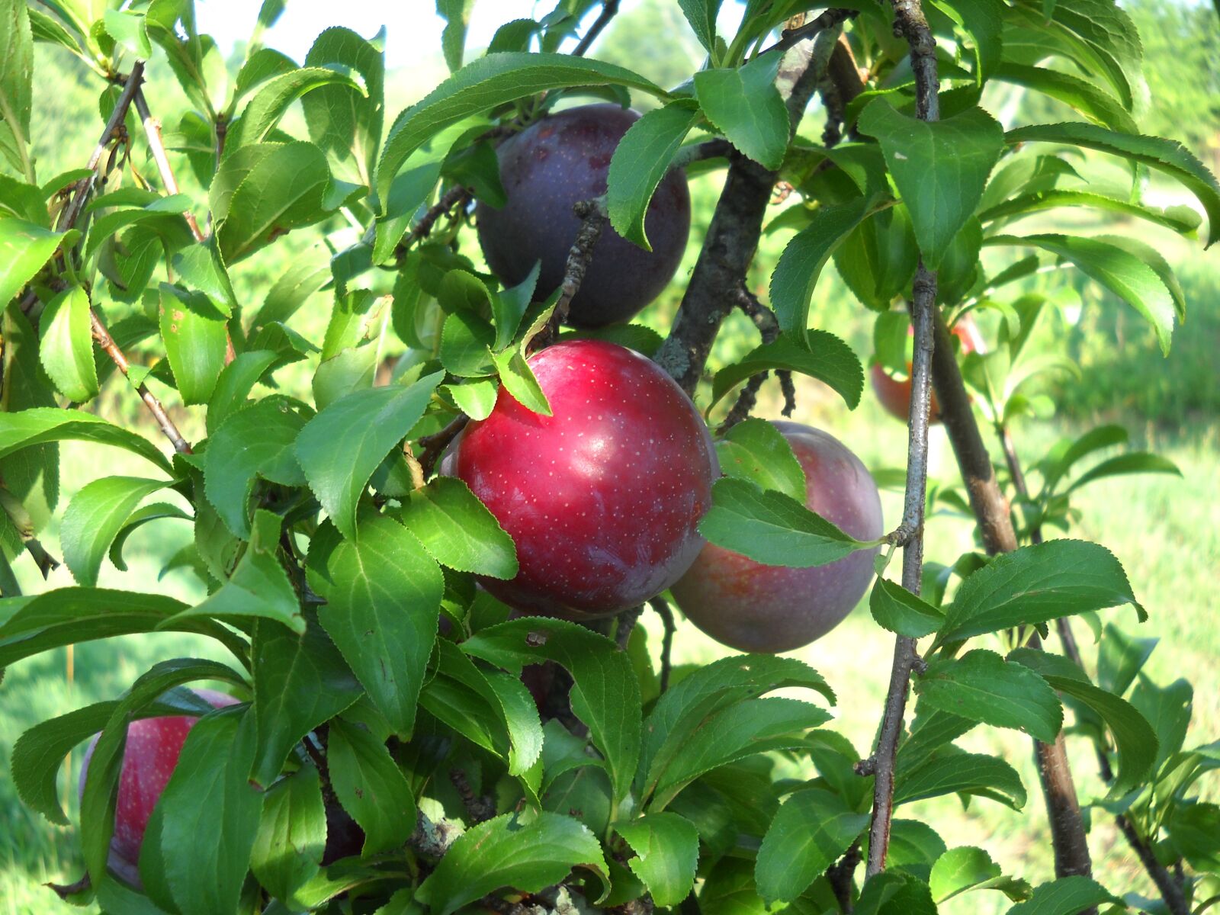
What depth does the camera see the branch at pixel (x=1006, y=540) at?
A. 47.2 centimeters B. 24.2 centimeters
A

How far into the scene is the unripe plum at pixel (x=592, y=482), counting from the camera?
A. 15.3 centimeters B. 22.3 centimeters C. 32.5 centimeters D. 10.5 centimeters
C

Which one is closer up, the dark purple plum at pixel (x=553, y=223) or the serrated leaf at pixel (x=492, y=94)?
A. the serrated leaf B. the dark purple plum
A

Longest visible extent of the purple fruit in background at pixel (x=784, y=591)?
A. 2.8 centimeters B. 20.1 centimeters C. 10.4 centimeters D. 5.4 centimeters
D

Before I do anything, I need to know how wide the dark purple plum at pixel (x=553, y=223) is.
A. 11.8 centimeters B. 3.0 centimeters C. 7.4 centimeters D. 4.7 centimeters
D

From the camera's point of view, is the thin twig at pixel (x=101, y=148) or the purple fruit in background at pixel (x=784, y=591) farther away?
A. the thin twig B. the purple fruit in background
B

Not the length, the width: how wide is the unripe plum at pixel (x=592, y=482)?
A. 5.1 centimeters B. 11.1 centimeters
A

